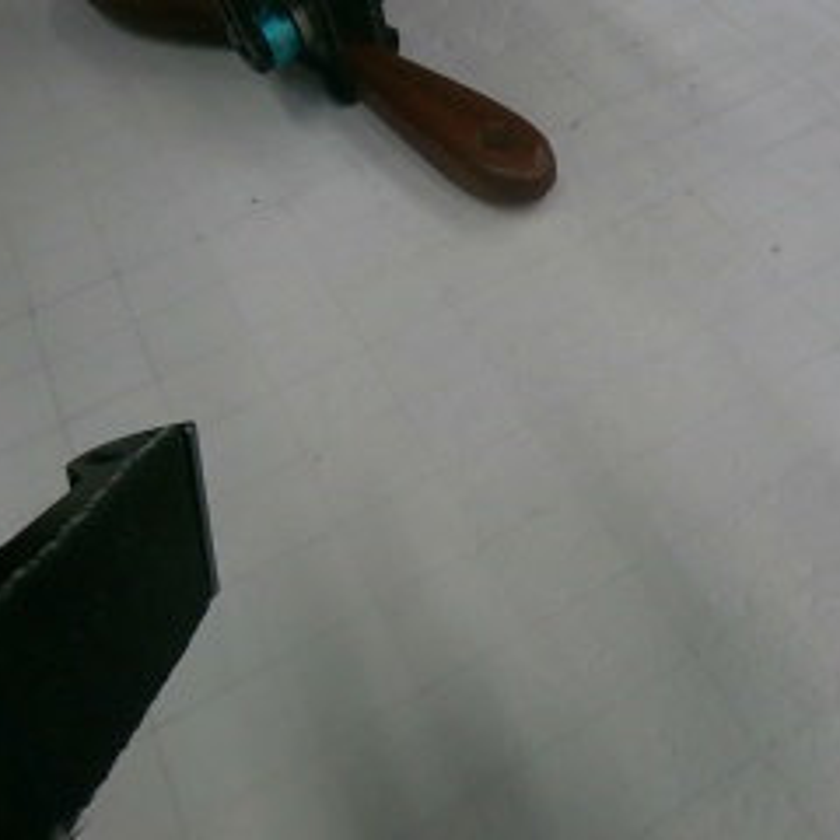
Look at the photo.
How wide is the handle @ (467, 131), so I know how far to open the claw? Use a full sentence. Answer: For the handle @ (467, 131), the width is 2.2 cm.
